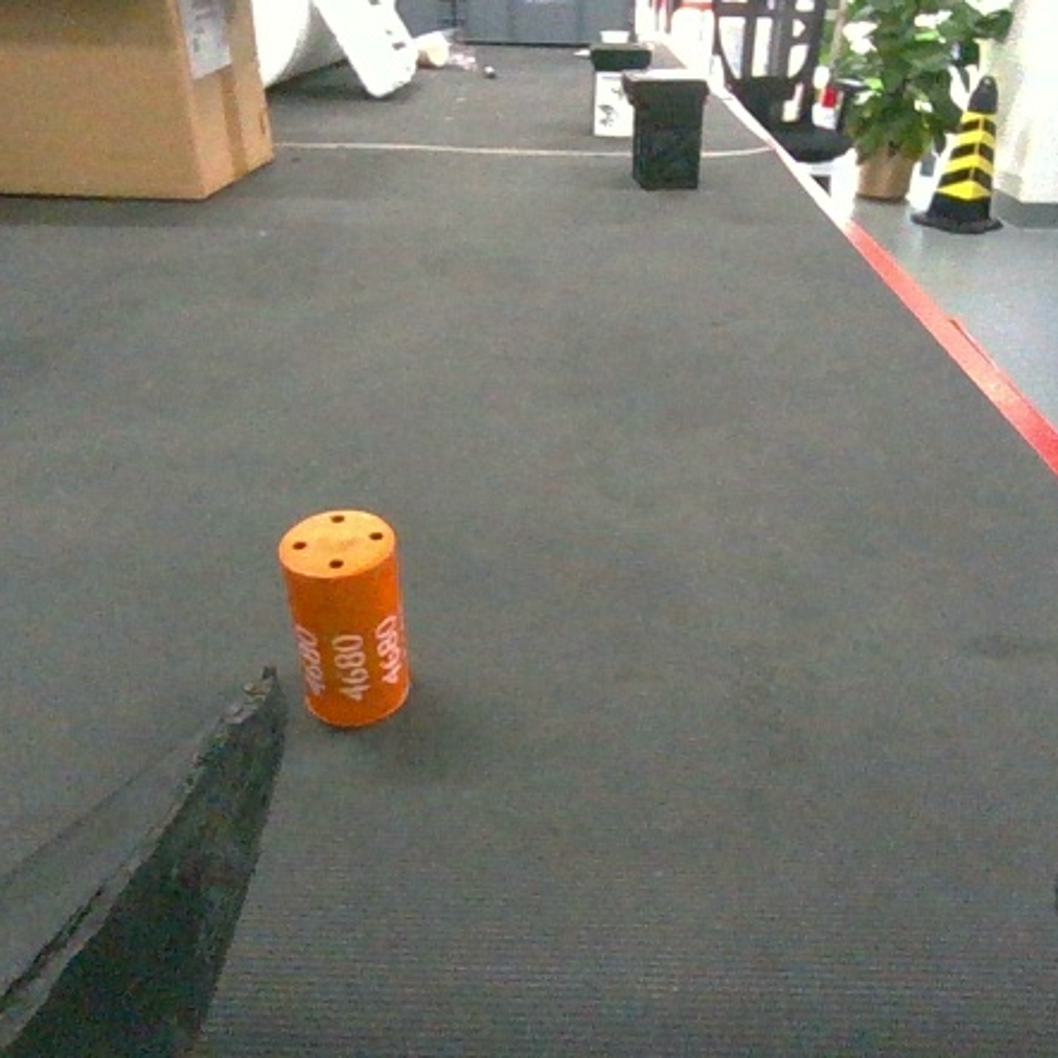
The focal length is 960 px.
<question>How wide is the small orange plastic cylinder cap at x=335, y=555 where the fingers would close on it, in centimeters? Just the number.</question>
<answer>4.1</answer>
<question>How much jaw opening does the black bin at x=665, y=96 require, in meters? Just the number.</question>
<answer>0.084</answer>
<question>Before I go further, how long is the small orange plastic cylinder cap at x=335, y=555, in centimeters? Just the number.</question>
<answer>9.0</answer>
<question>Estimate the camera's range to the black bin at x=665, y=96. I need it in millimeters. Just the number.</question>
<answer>1186</answer>
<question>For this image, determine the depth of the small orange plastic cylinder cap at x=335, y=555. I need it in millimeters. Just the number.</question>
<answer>367</answer>
